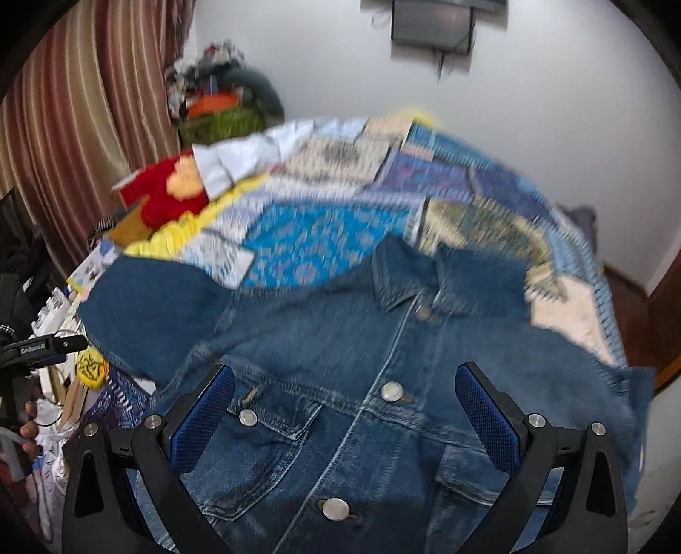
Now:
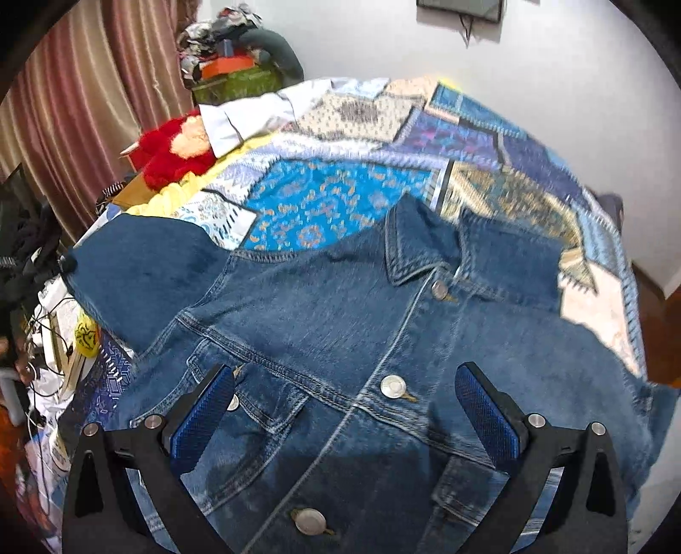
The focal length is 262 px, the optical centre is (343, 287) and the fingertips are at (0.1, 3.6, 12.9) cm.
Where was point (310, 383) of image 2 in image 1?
[322, 395]
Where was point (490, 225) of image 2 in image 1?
[461, 255]
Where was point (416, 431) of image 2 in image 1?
[414, 425]
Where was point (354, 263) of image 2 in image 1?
[348, 294]
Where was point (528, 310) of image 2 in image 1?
[501, 321]
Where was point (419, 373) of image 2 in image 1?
[412, 380]
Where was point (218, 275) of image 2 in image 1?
[224, 311]
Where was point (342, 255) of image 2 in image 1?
[337, 288]
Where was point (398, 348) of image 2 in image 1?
[393, 361]
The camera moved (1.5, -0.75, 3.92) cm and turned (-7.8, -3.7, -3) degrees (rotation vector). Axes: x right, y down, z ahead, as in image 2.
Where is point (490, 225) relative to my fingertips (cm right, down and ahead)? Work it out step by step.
In image 1: (461, 255)
Lens distortion: too large to triangulate
Depth ≈ 22.3 cm
Right of the camera ≈ 14.4 cm
Down from the camera ≈ -6.1 cm
From the fingertips = (right, down, depth) − fingertips = (14.4, -6.1, 22.3) − (0.1, 3.6, 12.9) = (14.3, -9.7, 9.4) cm
Between the fingers? no
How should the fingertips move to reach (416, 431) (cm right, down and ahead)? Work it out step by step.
In image 1: (414, 425)
Lens distortion: large, but it has little effect on this depth
With the camera's turn undone = (414, 425) rotated by (7.8, 3.7, 3) degrees = (421, 388)
Parallax in y = 388 − 431 = -43 px
Pixels from centre = 388 − 287 = 101 px
Depth = (focal length × move down − pixels from centre × move ahead) ÷ parallax = (262 × (-0.75) − 101 × 3.92) ÷ (-43) = (-196.5 − 395.92) ÷ (-43) = -592.42 ÷ (-43) = 13.8 cm
Right of the camera ≈ 4.4 cm
Down from the camera ≈ 8.8 cm
From the fingertips = (right, down, depth) − fingertips = (4.4, 8.8, 13.8) − (0.1, 3.6, 12.9) = (4.3, 5.2, 0.9) cm
Between the fingers? no
